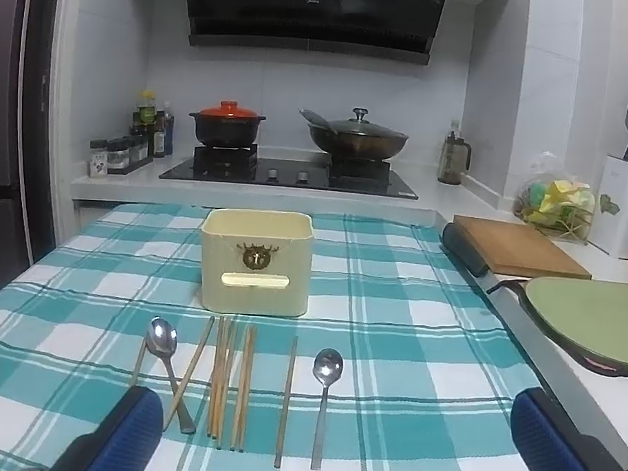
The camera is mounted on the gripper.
For a loop over y counting down from height-1 in top-left-origin pixel coordinates, which is reached first, the wok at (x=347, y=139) or the black range hood?
1) the black range hood
2) the wok
Answer:
2)
Which of the black range hood or the wok leaves more empty space between itself and the top of the image?
1) the black range hood
2) the wok
Answer:
2)
